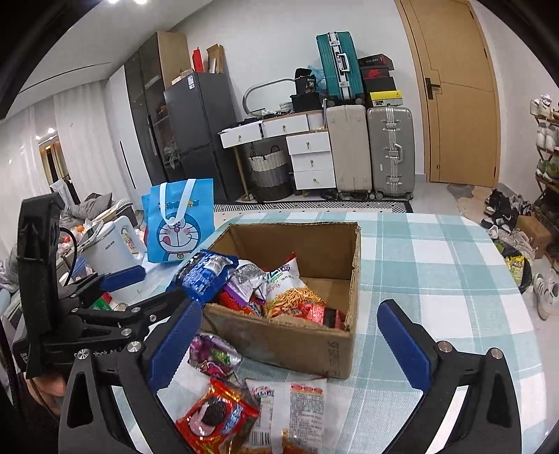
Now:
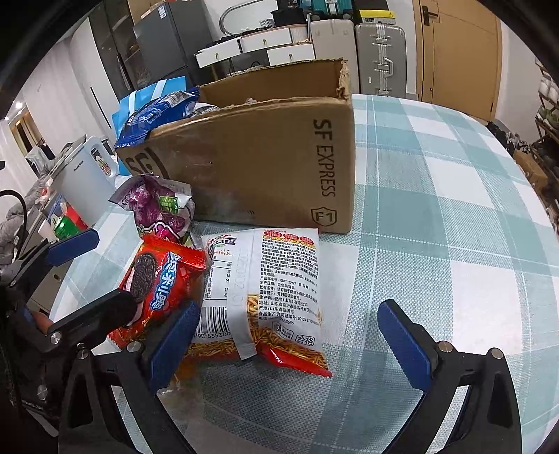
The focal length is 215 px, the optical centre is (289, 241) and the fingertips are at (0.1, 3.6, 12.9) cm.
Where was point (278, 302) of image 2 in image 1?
[299, 432]
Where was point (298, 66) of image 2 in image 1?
[320, 227]
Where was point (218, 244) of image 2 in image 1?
[263, 396]
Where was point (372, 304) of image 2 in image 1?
[357, 427]
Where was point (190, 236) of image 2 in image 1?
[234, 374]
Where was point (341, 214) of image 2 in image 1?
[343, 372]
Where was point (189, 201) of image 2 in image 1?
[239, 360]
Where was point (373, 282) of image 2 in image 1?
[360, 412]
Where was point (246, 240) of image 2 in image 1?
[280, 393]
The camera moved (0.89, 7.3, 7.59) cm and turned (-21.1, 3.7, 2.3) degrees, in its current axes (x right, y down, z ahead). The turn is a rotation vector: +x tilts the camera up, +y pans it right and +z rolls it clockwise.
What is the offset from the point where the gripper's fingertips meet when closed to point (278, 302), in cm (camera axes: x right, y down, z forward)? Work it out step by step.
In image 1: (299, 432)
Lens distortion: too large to triangulate
Depth by eye ≈ 9.4 cm
Right of the camera = (x - centre x) × depth / focal length = (278 - 289) × 9.4 / 215 = -0.5 cm
Down from the camera = (y - centre y) × depth / focal length = (302 - 241) × 9.4 / 215 = 2.7 cm
Offset = (right, down, depth) - fingertips = (-0.5, 2.7, 9.4) - (0.1, 3.6, 12.9) = (-0.6, -0.9, -3.5) cm
Between the fingers? maybe
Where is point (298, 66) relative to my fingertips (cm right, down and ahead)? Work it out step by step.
In image 1: (320, 227)
Lens distortion: too large to triangulate
Depth by eye ≈ 17.6 cm
Right of the camera ≈ 1.0 cm
Down from the camera ≈ -19.0 cm
Offset = (right, down, depth) - fingertips = (1.0, -19.0, 17.6) - (0.1, 3.6, 12.9) = (0.9, -22.6, 4.7) cm
Between the fingers? no
